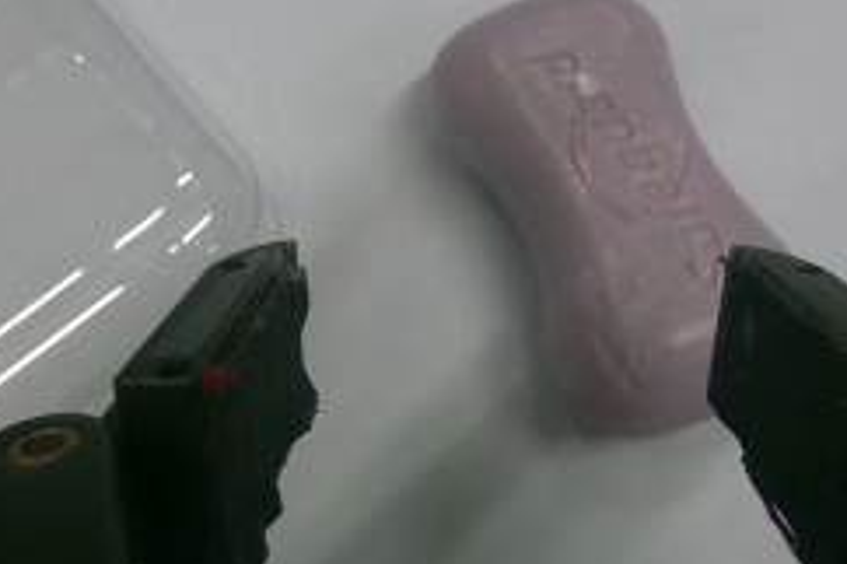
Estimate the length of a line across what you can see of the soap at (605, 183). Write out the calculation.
Real size ~ 8.8 cm
Edge pixels: (523, 1), (710, 412)
Size in pixels = sqrt((710 - 523)**2 + (412 - 1)**2) = 452 px
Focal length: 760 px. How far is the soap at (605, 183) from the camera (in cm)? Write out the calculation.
Depth = focal length * real size / size in pixels = 760 * 8.8 / 452 = 14.8 cm
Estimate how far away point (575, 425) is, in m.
0.157
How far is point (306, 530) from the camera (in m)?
0.151
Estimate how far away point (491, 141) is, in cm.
15.0
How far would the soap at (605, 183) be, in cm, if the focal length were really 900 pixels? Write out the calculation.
Depth = focal length * real size / size in pixels = 900 * 8.8 / 452 = 17.5 cm
